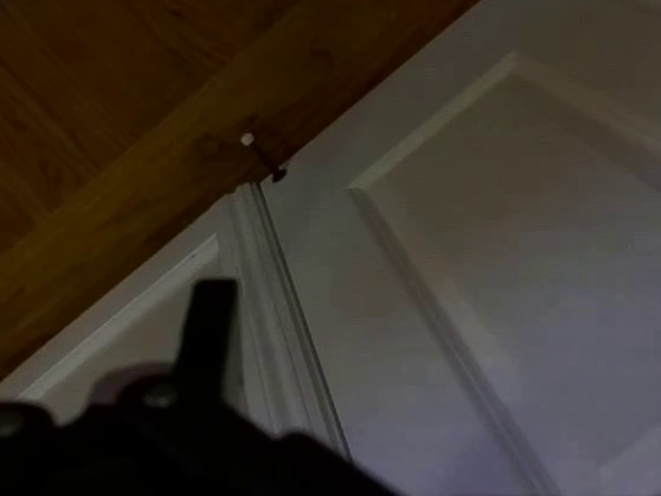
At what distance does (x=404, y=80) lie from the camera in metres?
1.17

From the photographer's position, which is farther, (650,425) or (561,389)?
(561,389)

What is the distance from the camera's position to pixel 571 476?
52.7cm

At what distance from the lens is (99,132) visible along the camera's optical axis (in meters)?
1.18

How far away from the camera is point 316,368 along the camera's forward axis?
789mm

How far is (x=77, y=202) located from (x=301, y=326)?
50.4 centimetres

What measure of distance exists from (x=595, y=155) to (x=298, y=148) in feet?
1.84

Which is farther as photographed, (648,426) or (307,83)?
(307,83)

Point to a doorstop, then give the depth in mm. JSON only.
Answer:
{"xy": [278, 175], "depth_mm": 1206}

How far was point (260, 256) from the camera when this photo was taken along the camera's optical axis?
102.9 centimetres

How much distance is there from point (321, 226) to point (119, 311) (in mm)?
361

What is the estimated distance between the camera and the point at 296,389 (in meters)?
0.77

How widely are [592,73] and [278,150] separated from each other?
1.645 feet

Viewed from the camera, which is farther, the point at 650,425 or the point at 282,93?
the point at 282,93

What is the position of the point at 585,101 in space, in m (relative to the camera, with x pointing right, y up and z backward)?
(0.243, 0.140, -0.836)

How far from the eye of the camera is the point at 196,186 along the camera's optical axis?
123.9 cm

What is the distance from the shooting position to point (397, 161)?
3.293 feet

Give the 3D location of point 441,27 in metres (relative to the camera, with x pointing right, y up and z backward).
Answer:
(0.154, 0.306, -1.213)
